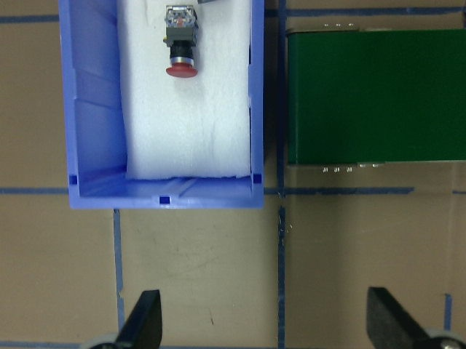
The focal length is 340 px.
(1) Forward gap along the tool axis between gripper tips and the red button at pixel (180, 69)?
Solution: Roughly 26.6 centimeters.
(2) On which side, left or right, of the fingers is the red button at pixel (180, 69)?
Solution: It's left for the red button at pixel (180, 69).
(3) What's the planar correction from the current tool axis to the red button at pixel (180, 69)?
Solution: It's 8.1 centimeters left and 15.7 centimeters up.
